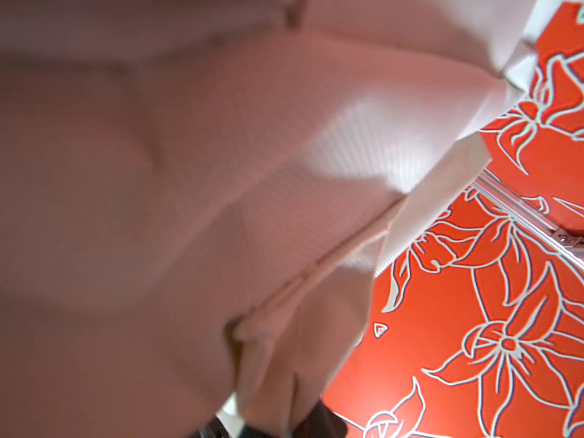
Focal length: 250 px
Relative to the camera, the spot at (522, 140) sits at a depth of 434 millimeters.
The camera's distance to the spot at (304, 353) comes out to 77 millimeters.
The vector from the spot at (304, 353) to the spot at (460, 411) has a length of 779 millimeters.
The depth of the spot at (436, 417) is 633 millimeters.
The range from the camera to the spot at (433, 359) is 645 millimeters.
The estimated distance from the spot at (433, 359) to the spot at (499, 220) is 366 millimeters.
